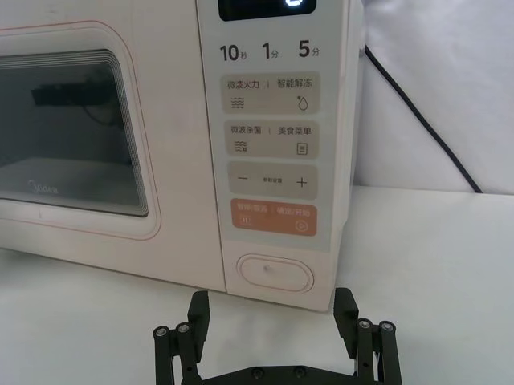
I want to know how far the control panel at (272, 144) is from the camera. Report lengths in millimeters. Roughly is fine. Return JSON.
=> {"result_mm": 187}
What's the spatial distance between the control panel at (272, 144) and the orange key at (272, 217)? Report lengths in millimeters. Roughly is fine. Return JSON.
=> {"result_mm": 49}
